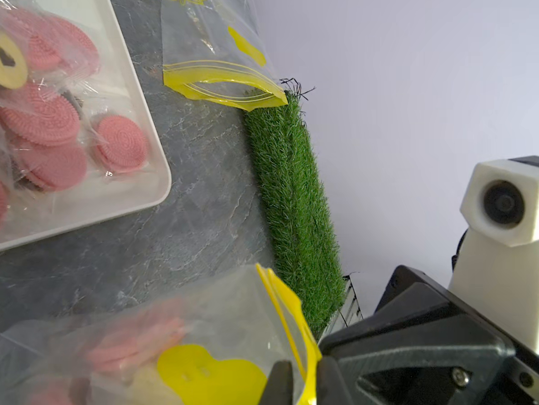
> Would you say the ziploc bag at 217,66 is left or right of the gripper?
Left.
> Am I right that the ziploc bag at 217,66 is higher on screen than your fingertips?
Yes.
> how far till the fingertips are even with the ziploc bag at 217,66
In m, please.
0.319 m.
